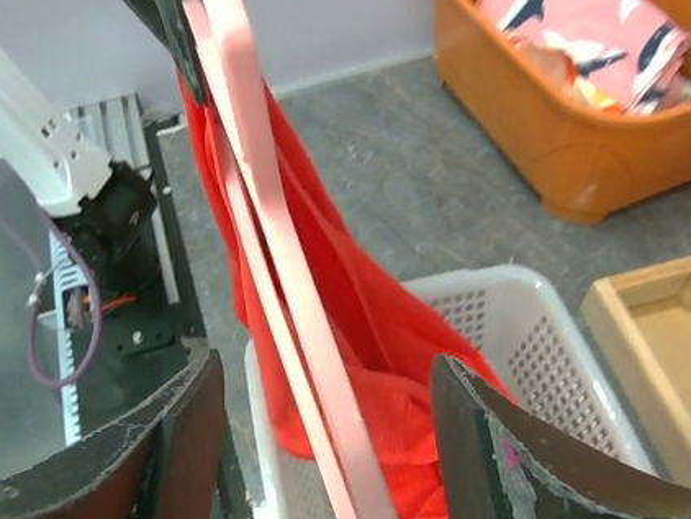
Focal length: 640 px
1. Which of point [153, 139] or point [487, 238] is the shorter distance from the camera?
point [487, 238]
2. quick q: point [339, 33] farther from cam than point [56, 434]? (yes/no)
yes
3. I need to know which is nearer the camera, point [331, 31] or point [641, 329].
point [641, 329]
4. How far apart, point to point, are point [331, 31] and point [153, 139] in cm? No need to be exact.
29
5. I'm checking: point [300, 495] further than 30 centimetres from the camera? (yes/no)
yes
